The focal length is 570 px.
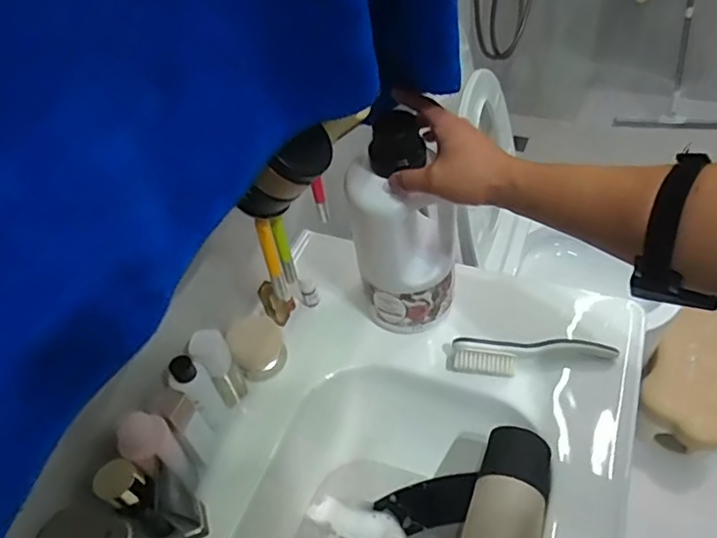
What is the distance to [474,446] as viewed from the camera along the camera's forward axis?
0.701 metres

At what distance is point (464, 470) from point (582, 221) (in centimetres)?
38.2

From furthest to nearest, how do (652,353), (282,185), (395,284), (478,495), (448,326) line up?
(652,353)
(448,326)
(395,284)
(478,495)
(282,185)

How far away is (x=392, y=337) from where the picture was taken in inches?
30.58

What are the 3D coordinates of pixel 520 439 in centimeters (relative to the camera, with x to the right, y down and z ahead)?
(17.2, 18.1, 59.6)

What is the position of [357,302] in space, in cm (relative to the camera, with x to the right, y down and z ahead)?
(-0.1, 4.7, 79.0)

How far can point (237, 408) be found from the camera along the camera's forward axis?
0.711 meters

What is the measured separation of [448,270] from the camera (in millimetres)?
672

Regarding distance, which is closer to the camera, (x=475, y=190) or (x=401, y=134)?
(x=475, y=190)

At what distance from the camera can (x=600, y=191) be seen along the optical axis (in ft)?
1.484

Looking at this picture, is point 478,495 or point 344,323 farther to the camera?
point 344,323

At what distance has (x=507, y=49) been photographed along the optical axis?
2.042 metres

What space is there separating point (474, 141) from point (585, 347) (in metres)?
0.310

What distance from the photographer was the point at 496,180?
49.8cm

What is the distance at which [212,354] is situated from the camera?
0.637 metres

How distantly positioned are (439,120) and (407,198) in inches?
3.26

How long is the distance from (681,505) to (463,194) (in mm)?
1296

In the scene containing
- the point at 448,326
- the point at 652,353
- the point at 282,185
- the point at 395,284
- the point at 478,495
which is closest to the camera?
the point at 282,185

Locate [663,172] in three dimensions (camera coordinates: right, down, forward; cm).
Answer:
(23.2, -7.3, 42.1)

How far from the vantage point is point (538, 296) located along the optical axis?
2.499ft

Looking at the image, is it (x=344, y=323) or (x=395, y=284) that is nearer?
(x=395, y=284)

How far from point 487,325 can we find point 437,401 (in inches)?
5.21

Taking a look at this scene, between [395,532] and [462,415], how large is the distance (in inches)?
6.30
